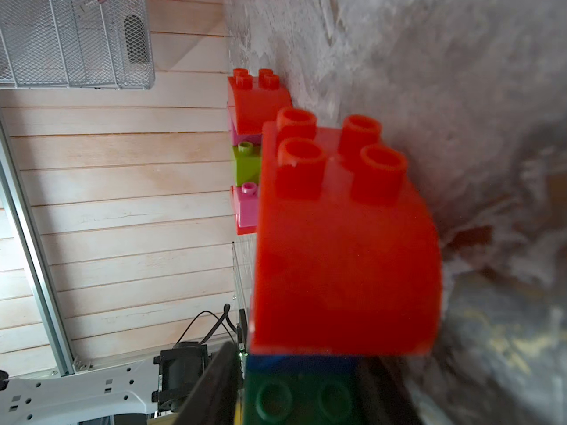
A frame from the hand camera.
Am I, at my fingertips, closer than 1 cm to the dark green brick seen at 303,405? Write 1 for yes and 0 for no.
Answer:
0
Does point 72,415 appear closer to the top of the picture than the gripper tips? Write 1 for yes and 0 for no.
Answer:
0
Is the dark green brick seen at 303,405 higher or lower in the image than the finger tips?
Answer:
lower
